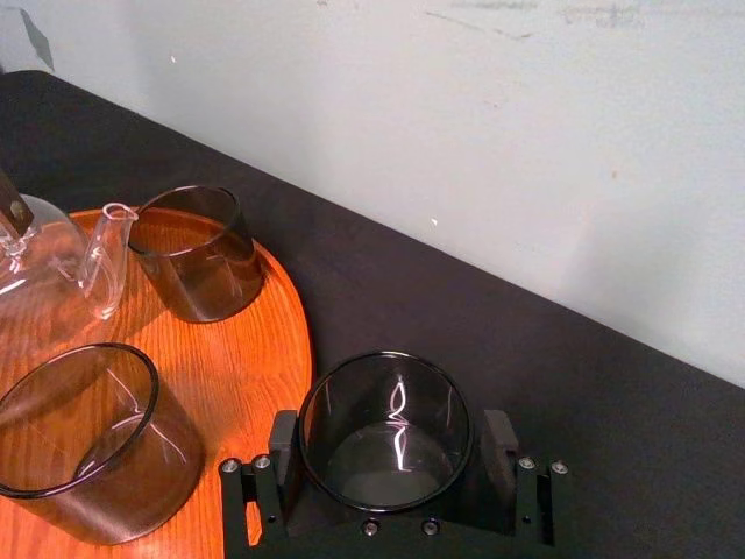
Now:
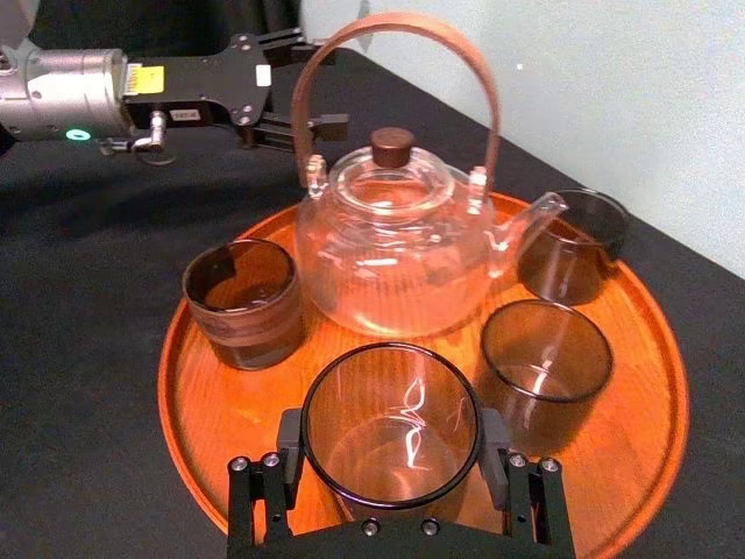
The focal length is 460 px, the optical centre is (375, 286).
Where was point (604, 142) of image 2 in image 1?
[267, 125]
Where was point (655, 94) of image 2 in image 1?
[278, 66]
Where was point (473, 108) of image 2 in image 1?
[161, 113]
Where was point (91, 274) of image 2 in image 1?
out of view
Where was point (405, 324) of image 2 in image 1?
out of view
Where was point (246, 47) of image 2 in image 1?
out of view
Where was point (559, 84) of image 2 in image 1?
[209, 72]
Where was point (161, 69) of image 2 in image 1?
out of view
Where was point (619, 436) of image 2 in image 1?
hidden
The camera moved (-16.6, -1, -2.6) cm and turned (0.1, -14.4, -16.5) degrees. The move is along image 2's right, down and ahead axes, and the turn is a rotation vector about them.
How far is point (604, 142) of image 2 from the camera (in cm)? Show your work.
Same point in image 1: (267, 125)
Lens distortion: small
Without the rotation = (267, 125) rotated by (-0.1, 14.4, 16.5) degrees = (432, 121)
Parallax in x = 432 - 604 = -172 px
Pixels from centre = 432 - 375 = 57 px
Depth = (focal length * move right - pixels from centre * move ahead) / parallax = (460 * (-16.6) - 57 * (-2.6)) / (-172) = (-7636 - (-148.2)) / (-172) = -7487.8 / (-172) = 43.5 cm
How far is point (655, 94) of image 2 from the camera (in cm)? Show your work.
Same point in image 1: (278, 66)
Lens distortion: small
Without the rotation = (278, 66) rotated by (-0.1, 14.4, 16.5) degrees = (459, 66)
Parallax in x = 459 - 655 = -196 px
Pixels from centre = 459 - 375 = 84 px
Depth = (focal length * move right - pixels from centre * move ahead) / parallax = (460 * (-16.6) - 84 * (-2.6)) / (-196) = (-7636 - (-218.4)) / (-196) = -7417.6 / (-196) = 37.8 cm
